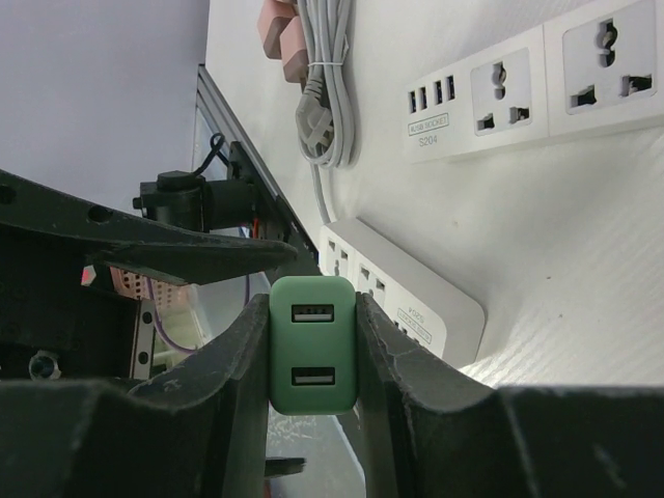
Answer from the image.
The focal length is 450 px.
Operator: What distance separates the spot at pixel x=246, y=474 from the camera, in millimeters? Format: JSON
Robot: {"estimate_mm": 80}
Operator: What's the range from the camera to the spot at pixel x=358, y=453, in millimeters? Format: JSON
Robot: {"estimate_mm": 442}
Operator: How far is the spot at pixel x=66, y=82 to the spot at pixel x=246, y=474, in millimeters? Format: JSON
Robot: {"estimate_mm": 771}
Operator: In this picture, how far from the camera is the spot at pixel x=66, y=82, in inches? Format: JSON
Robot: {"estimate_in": 26.5}
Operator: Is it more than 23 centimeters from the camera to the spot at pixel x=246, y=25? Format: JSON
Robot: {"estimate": true}
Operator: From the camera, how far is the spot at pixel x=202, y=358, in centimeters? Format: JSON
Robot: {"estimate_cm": 9.0}
